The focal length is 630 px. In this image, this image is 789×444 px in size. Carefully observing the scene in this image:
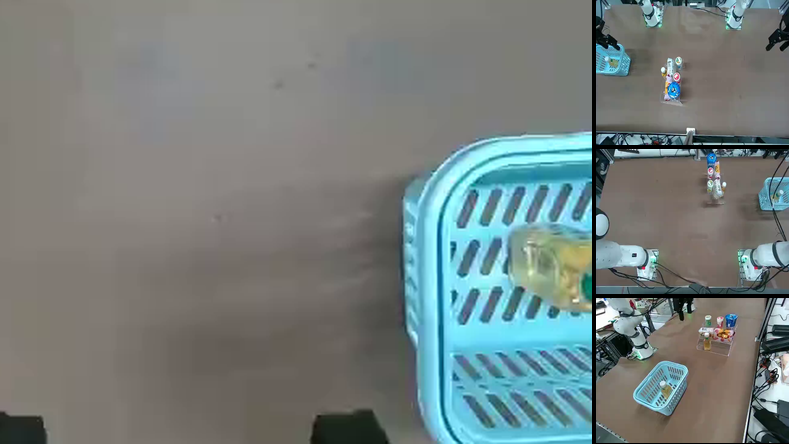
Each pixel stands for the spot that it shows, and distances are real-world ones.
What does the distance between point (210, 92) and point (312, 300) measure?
0.218 metres

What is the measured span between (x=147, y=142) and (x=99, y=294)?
153 mm

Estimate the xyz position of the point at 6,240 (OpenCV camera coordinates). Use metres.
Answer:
(-0.274, 0.018, 0.562)

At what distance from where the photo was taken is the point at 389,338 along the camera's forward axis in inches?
24.28

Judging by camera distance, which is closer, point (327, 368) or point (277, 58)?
point (277, 58)

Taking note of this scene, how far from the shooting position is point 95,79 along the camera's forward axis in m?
0.551

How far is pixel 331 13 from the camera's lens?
1.860ft

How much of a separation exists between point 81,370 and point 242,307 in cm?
17.0

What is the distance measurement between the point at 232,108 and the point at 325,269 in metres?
0.174

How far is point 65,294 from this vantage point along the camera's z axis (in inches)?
22.64

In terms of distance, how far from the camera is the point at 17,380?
22.90 inches

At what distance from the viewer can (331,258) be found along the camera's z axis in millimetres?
599

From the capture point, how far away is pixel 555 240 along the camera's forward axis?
0.548m

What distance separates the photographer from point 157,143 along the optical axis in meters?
0.566

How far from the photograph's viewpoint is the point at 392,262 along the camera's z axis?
0.606 meters

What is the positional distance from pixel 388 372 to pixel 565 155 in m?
0.286

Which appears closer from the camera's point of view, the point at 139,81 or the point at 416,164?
the point at 139,81

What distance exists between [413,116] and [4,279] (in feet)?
1.358

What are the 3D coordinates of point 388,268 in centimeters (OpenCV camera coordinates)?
(8.5, 4.4, 60.7)

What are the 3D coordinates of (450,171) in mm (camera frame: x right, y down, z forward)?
(98, -33, 416)

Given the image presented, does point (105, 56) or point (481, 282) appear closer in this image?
point (105, 56)
